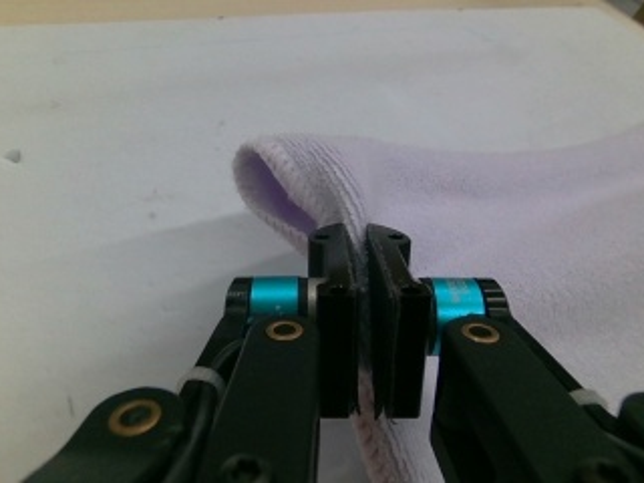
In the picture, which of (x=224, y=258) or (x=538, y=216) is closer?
(x=224, y=258)

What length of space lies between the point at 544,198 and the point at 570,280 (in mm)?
44

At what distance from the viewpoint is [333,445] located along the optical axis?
12.9cm

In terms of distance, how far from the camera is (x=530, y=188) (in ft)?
0.672

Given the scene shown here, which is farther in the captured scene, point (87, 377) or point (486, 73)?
point (486, 73)

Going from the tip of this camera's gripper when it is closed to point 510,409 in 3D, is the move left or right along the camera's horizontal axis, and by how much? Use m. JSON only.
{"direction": "right", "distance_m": 0.017}

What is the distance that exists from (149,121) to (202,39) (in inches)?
3.01

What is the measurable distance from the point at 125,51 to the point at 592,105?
0.985 ft

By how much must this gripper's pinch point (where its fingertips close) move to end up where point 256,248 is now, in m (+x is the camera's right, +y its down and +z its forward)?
(-0.032, -0.005, 0.052)

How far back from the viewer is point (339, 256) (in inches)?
3.55

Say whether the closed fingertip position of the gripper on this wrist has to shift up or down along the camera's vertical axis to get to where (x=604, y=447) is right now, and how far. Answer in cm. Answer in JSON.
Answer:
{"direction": "down", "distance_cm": 1.6}

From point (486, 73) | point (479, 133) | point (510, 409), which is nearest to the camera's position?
point (510, 409)

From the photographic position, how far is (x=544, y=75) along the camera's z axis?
0.316 meters

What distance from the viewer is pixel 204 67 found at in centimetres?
22.5

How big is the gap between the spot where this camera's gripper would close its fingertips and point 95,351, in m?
0.080

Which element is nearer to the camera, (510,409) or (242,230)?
(510,409)

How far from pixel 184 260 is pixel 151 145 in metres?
0.060

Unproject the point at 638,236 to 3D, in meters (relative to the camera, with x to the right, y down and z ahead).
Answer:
(0.152, -0.002, 0.212)

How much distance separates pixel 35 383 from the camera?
120 millimetres

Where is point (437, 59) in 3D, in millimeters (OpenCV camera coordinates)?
(77, -121, 291)

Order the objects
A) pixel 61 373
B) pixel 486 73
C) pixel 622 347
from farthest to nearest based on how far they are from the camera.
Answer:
1. pixel 486 73
2. pixel 622 347
3. pixel 61 373

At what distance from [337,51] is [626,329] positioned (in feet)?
0.687

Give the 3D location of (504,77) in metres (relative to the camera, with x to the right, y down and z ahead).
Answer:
(0.123, -0.111, 0.298)

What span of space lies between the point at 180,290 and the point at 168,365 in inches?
1.03

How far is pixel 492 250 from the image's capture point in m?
0.177

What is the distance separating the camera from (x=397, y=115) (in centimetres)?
24.0

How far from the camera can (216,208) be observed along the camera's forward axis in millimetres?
172
